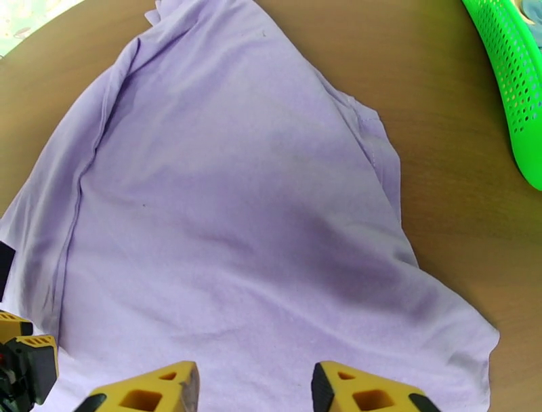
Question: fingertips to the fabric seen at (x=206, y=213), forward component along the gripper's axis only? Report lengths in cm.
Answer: 11.6

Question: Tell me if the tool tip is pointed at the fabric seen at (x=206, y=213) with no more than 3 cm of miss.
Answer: nope

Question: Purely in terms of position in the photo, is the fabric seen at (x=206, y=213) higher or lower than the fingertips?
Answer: higher

